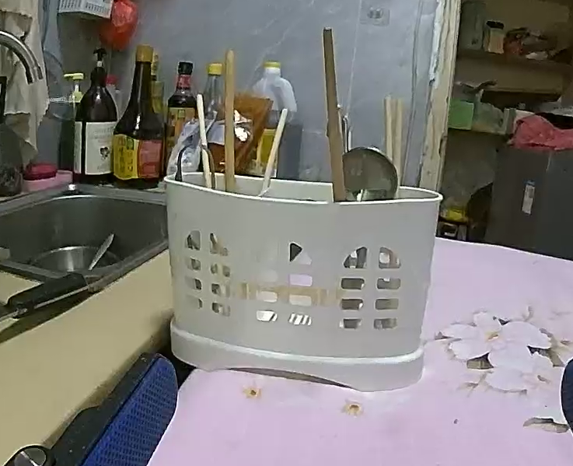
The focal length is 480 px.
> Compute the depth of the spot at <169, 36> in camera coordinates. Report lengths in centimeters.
Depth: 100.3 centimeters.
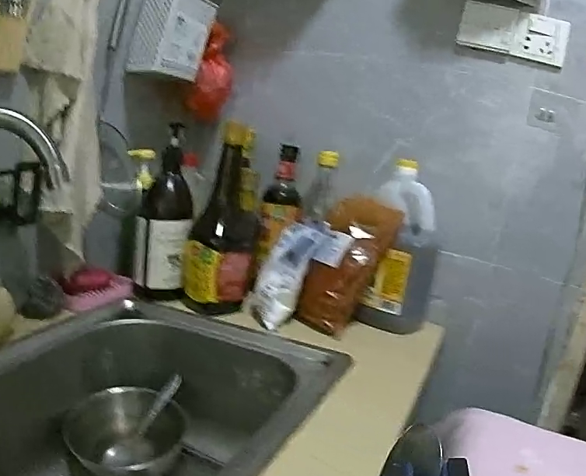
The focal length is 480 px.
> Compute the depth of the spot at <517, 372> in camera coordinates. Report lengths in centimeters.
Depth: 71.1 centimeters.
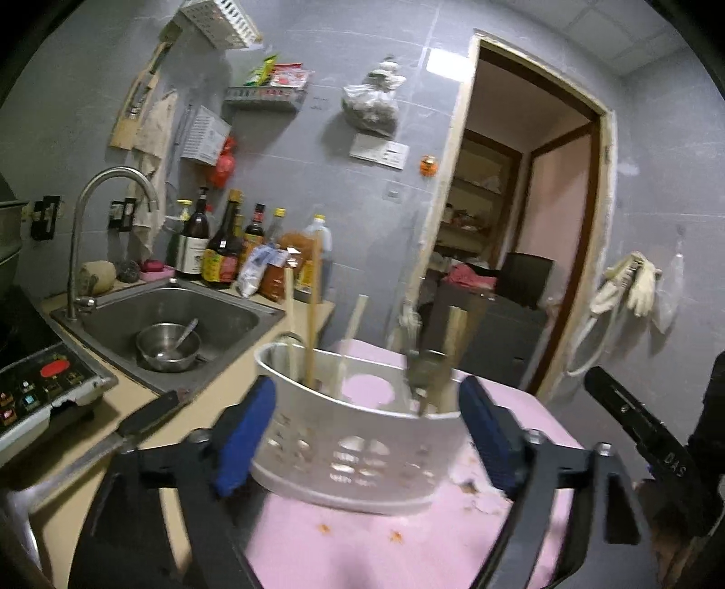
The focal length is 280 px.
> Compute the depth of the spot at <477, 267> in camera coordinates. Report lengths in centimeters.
Depth: 196.6 centimeters.
